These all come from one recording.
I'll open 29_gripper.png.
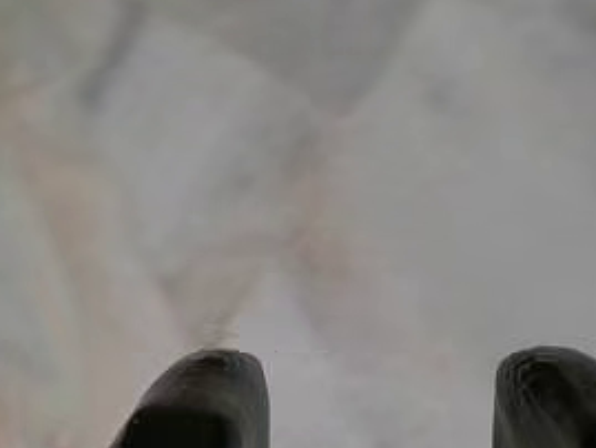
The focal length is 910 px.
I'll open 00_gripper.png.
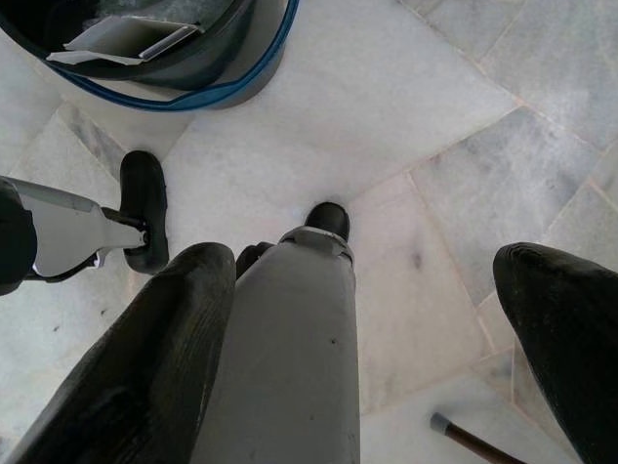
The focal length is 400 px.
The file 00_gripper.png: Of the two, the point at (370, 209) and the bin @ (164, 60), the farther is the point at (370, 209).
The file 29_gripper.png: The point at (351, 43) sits 69.2 cm from the camera.
